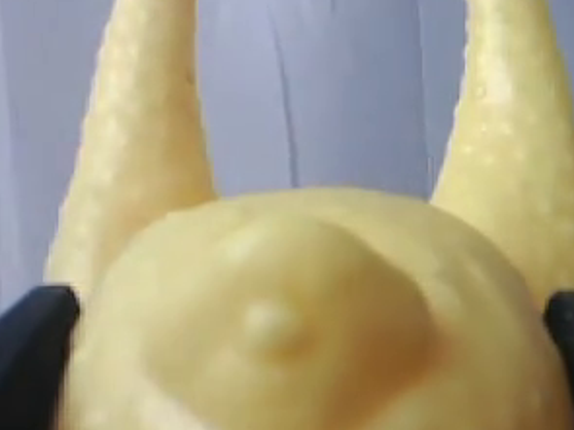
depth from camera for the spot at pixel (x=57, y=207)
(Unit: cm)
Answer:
About 52.7 cm from the camera.
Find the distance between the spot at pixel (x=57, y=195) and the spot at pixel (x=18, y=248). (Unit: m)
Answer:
Roughly 0.034 m in a straight line.
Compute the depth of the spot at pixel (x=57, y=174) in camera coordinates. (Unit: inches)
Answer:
Somewhere near 20.7 in.
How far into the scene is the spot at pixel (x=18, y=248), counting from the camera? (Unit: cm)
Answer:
The depth is 52.4 cm.
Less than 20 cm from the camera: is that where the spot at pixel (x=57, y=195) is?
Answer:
No.
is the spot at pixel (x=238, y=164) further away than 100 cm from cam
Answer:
No.
